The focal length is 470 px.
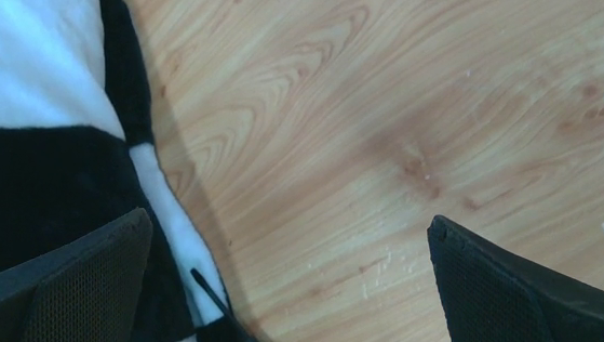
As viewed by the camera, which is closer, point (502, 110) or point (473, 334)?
point (473, 334)

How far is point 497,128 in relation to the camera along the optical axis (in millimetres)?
241

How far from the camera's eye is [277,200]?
0.314 metres

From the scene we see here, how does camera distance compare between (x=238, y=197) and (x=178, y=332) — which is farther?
(x=238, y=197)

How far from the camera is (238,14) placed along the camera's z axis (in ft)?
1.048

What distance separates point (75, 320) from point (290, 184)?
215 mm

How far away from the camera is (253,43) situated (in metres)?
0.315

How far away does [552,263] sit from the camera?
0.764 ft

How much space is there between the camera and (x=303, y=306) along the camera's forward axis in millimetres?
309

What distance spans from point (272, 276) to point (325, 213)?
0.203ft

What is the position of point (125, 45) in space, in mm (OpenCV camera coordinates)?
(-138, -98, 358)

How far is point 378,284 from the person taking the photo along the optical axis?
281 mm

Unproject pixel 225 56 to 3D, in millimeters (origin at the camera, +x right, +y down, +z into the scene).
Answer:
(-55, -81, 327)

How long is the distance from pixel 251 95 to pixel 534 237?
19.2 centimetres

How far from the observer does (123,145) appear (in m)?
0.327

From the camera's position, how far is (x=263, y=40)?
310mm

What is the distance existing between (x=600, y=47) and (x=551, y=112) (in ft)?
0.115

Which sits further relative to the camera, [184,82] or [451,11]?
[184,82]

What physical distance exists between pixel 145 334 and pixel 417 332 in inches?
6.19

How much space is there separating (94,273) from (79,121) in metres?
0.218

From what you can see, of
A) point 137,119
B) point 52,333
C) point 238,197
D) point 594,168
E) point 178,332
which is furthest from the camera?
point 137,119

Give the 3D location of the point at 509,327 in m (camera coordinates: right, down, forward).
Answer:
(0.041, 0.031, 0.095)

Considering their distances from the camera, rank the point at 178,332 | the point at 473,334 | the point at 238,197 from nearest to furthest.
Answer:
1. the point at 473,334
2. the point at 178,332
3. the point at 238,197
